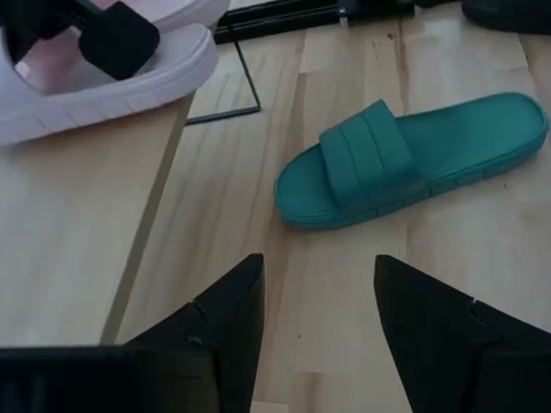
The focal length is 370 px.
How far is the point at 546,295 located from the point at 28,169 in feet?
1.382

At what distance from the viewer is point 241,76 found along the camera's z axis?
0.566 metres

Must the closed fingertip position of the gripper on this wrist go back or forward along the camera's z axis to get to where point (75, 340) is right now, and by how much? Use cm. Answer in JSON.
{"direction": "forward", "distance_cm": 9.0}

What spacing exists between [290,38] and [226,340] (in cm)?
60.4

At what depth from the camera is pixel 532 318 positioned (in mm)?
267

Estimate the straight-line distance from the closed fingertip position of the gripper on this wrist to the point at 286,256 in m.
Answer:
0.252

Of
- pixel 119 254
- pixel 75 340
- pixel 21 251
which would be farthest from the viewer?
pixel 21 251

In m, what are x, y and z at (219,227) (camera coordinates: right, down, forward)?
(-0.060, 0.023, 0.403)

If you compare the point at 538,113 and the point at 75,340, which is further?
the point at 538,113

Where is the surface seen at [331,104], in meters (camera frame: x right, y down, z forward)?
(0.071, -0.129, 0.471)

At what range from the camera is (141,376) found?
35 mm

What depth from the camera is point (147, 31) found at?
0.281 meters

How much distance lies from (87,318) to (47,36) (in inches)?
8.11

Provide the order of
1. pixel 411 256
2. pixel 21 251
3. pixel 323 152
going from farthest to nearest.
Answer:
pixel 323 152
pixel 411 256
pixel 21 251

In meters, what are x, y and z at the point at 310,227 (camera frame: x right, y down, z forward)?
(0.034, 0.020, 0.356)

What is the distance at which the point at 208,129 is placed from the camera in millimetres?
510

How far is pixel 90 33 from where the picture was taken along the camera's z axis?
264mm

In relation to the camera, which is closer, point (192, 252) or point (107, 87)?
point (107, 87)

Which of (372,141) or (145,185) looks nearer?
(145,185)

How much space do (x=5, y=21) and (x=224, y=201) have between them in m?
0.248

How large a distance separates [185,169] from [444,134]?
0.995ft

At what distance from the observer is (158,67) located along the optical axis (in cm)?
28.0

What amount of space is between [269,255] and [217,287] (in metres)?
0.285

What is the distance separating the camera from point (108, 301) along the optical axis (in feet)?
0.684

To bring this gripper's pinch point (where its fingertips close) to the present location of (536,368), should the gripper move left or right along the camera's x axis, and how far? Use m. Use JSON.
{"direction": "right", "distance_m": 0.020}

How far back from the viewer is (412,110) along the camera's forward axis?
16.74 inches

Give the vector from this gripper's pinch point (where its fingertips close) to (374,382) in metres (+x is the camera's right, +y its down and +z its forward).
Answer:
(0.061, 0.112, 0.164)
